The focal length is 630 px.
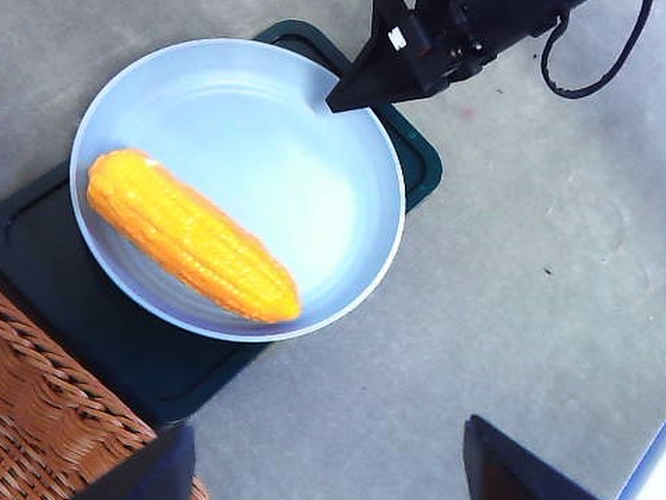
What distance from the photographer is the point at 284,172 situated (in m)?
0.432

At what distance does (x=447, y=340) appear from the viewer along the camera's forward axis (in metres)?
0.423

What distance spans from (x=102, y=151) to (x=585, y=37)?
418mm

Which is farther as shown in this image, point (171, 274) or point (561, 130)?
point (561, 130)

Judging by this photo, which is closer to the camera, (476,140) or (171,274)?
(171,274)

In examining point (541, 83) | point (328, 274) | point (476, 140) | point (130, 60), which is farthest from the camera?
point (541, 83)

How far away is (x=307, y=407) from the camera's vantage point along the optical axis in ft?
1.255

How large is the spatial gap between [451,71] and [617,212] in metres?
0.201

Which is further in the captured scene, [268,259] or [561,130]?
[561,130]

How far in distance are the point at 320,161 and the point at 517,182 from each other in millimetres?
156

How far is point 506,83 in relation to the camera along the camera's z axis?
520 millimetres

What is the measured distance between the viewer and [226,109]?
434 millimetres

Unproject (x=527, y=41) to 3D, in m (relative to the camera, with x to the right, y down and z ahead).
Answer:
(0.162, -0.174, 0.542)

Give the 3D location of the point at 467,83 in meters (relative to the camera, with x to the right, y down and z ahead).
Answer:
(0.106, -0.131, 0.509)

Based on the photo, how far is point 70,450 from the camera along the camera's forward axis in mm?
310

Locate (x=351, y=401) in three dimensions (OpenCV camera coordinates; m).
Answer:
(0.011, 0.095, 0.390)

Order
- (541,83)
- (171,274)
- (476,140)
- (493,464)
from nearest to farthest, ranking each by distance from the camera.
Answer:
(493,464), (171,274), (476,140), (541,83)

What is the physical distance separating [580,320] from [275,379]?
0.742 ft

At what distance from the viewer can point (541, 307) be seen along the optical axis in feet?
1.480

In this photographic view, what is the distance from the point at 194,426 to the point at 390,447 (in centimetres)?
12.0

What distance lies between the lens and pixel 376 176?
0.428 metres

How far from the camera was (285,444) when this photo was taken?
0.371 meters

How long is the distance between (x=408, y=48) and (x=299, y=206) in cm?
12.0
